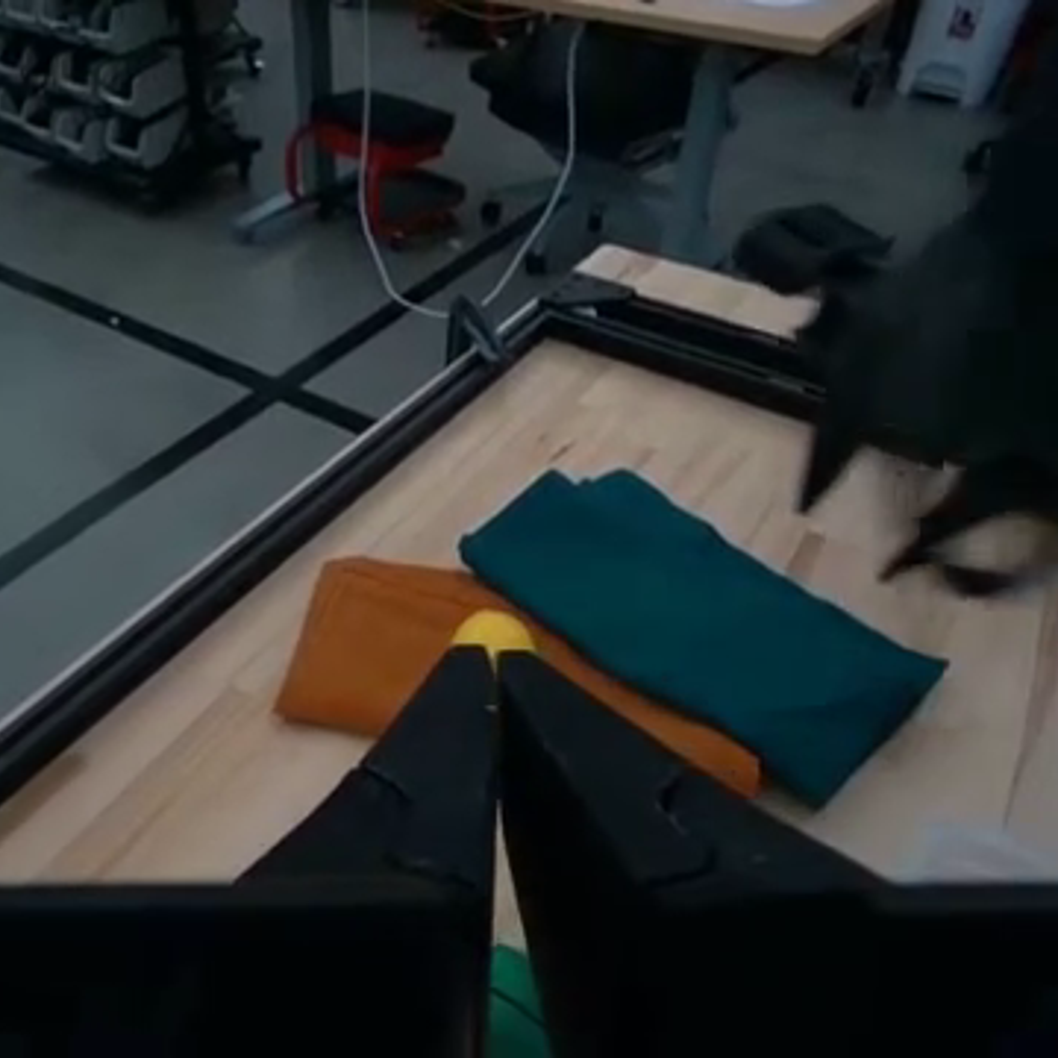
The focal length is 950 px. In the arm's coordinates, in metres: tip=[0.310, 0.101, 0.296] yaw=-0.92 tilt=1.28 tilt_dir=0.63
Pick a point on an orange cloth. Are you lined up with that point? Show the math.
Orange cloth: at (386, 615)
Where the gripper would land, going straight down: below the image
Gap right in the image: about -0.009 m
Gap up in the image: about 0.316 m
Image right, in the arm's axes = (cos(yaw), sin(yaw)) = (cos(-0.92), sin(-0.92)) = (0.606, -0.796)
Image up, in the arm's axes = (-sin(yaw), cos(yaw)) = (0.796, 0.606)
Move = gap right * image right + gap up * image up = -0.009 * (0.606, -0.796) + 0.316 * (0.796, 0.606) = (0.246, 0.199) m
Target = tip + move = (0.310, 0.101) + (0.246, 0.199) = (0.556, 0.300) m
Distance to move = sqrt(0.246^2 + 0.199^2) = 0.316 m
Lined up (within 0.02 m)? 0.316 >= 0.02, so no
